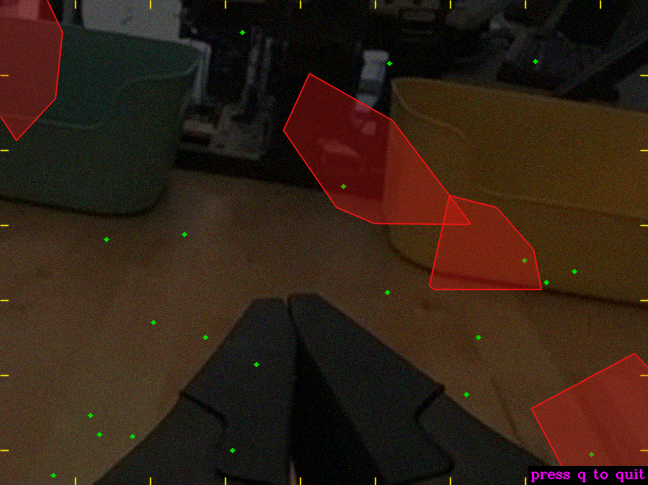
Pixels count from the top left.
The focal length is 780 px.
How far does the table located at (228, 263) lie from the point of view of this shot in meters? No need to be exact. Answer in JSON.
{"result_m": 0.56}
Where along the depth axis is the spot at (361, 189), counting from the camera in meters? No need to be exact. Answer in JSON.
{"result_m": 0.76}
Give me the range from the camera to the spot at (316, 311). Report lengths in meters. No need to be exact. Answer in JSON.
{"result_m": 0.10}
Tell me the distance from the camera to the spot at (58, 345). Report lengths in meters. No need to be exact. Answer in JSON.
{"result_m": 0.42}
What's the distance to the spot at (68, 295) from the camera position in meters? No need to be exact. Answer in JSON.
{"result_m": 0.48}
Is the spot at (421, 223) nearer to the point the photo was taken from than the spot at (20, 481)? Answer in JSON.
{"result": false}
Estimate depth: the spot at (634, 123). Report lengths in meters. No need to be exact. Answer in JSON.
{"result_m": 0.73}
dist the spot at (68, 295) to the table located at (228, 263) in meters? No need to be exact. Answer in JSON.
{"result_m": 0.13}
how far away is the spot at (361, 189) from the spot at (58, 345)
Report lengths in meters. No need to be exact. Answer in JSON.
{"result_m": 0.39}
